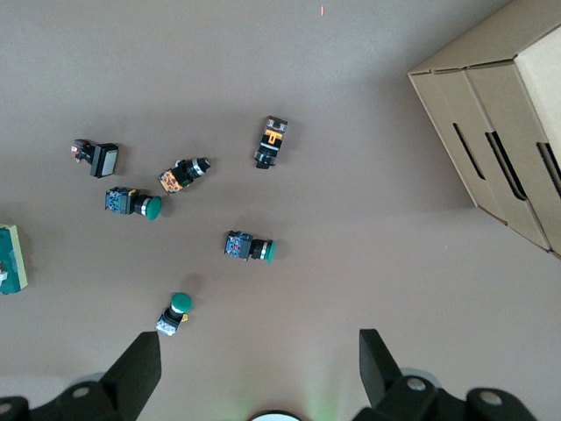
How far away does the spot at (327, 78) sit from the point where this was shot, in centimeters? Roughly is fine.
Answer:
48 centimeters
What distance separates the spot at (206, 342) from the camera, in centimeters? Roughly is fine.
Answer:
65 centimeters
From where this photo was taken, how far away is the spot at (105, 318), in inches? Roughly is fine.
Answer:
25 inches
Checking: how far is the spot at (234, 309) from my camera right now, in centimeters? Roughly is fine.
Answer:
62 centimeters
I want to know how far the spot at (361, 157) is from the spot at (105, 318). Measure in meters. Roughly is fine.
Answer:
0.55 meters
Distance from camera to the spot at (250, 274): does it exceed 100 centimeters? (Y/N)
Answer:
N
